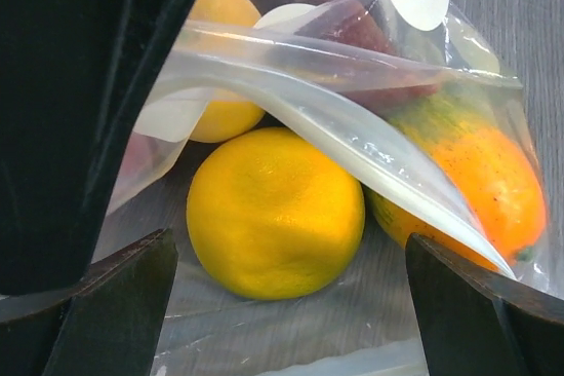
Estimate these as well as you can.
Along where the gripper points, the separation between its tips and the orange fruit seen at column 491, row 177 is 17 millimetres.
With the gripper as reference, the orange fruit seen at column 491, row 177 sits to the right.
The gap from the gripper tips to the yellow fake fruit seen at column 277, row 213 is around 11 millimetres.
